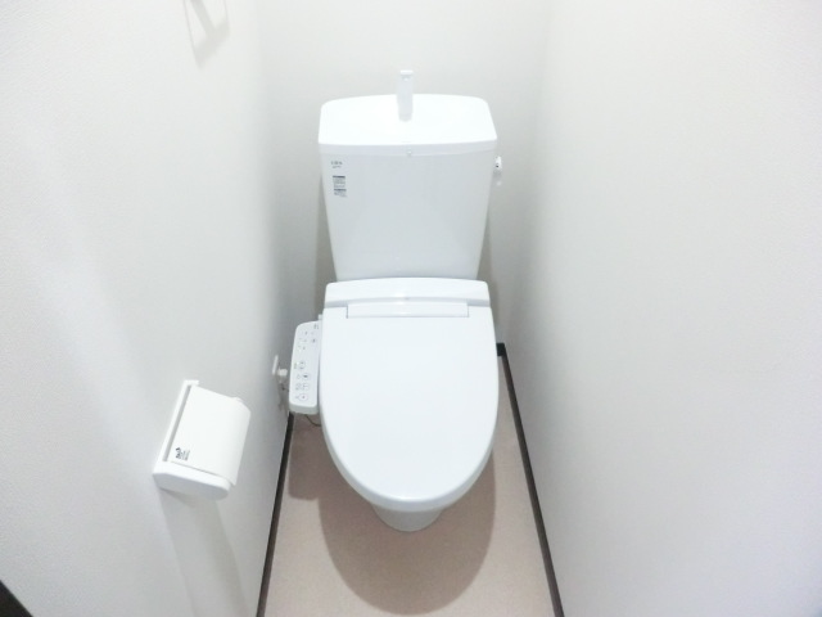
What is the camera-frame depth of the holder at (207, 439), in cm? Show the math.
Opposite edges: (223, 394), (187, 495)
Actual size across the view ≈ 15.8 cm
Size in the image = √((223 − 187)² + (495 − 394)²) = 107 px
Focal length ≈ 570 px
Depth = focal length × actual size ÷ size in the image = 570 × 15.8 ÷ 107 = 84.2 cm
